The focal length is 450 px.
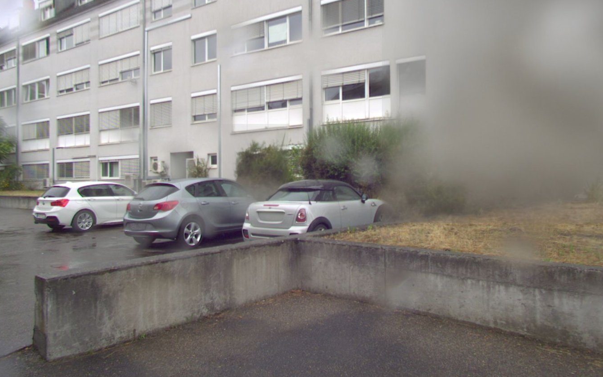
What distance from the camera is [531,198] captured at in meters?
12.0

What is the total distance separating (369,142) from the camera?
43.3ft

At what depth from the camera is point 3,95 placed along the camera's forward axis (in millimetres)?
35625

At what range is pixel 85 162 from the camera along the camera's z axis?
1156 inches

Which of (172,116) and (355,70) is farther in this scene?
(172,116)

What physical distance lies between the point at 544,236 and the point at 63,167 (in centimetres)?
3192

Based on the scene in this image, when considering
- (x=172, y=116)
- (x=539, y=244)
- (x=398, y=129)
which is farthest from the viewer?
(x=172, y=116)

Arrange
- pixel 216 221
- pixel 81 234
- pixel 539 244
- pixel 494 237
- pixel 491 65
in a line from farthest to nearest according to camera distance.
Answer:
pixel 491 65, pixel 81 234, pixel 216 221, pixel 494 237, pixel 539 244

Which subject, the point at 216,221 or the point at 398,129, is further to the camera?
the point at 398,129

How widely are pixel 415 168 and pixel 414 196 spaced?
3.87m

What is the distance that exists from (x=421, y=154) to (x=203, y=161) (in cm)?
1109

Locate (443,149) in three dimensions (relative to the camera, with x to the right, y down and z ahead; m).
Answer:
(5.18, -1.41, 16.65)

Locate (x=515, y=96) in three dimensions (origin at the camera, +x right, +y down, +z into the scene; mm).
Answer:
(7165, -3009, 15312)

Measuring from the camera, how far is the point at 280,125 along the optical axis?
20.7 metres

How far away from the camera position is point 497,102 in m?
15.6

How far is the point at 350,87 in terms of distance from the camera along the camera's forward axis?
74.1 feet

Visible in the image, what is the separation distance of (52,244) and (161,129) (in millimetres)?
13708

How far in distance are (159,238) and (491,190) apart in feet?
24.5

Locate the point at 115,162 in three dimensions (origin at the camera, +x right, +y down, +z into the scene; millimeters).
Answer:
(-11664, -1579, 27430)

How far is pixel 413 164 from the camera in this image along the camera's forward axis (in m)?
17.2

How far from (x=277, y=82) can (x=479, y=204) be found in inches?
505

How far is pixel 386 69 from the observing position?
67.9 feet

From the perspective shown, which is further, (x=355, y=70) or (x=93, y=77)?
(x=93, y=77)
